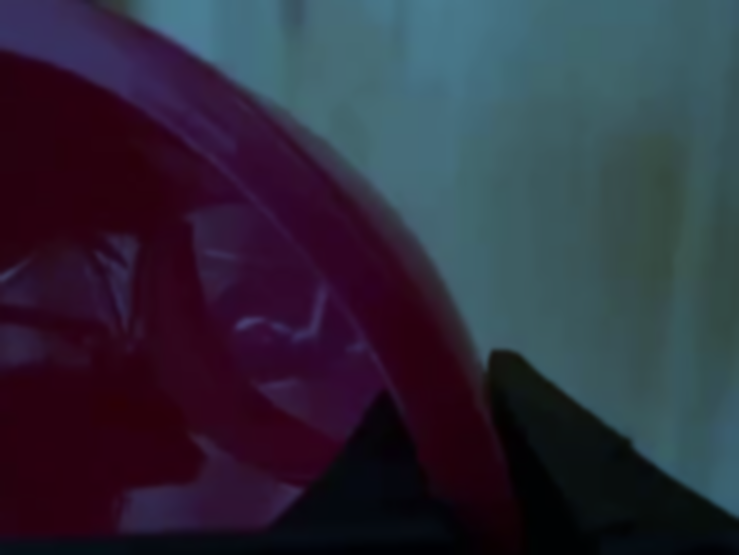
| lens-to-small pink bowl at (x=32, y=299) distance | 133mm. |
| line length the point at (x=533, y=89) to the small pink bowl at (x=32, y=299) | 101mm. |
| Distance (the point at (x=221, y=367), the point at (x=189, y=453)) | 18mm. |
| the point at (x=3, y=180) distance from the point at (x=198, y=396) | 48mm. |
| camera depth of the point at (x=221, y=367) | 132mm. |
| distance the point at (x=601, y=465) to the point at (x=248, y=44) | 141mm. |
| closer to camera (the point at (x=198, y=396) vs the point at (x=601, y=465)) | The point at (x=601, y=465). |
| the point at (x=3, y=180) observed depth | 120mm. |
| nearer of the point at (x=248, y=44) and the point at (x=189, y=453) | The point at (x=189, y=453). |
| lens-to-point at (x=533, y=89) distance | 144mm. |
